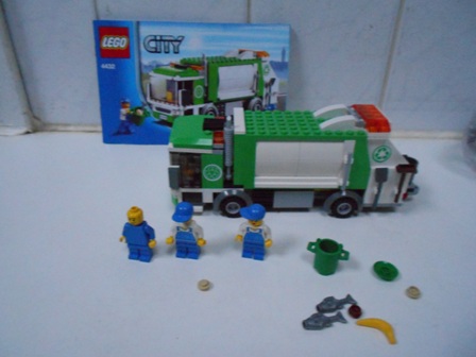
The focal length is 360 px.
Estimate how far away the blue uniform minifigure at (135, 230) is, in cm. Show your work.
Endpoints: (137, 206), (137, 260)
Real size ≈ 3.7 cm
Size in the image = 260 - 206 = 54 px
Depth = focal length × real size / size in the image = 360 × 3.7 / 54 = 24.7 cm
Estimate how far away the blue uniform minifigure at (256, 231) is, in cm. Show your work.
Endpoints: (247, 206), (260, 260)
Real size ≈ 3.8 cm
Size in the image = √((260 - 247)² + (260 - 206)²) = 56 px
Depth = focal length × real size / size in the image = 360 × 3.8 / 56 = 24.4 cm
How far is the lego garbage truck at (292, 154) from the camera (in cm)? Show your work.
Endpoints: (170, 162), (418, 162)
Real size ≈ 20.2 cm
Size in the image = 418 - 170 = 248 px
Depth = focal length × real size / size in the image = 360 × 20.2 / 248 = 29.3 cm
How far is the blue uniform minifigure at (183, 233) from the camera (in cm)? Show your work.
Endpoints: (185, 201), (185, 258)
Real size ≈ 3.9 cm
Size in the image = 258 - 201 = 57 px
Depth = focal length × real size / size in the image = 360 × 3.9 / 57 = 24.6 cm
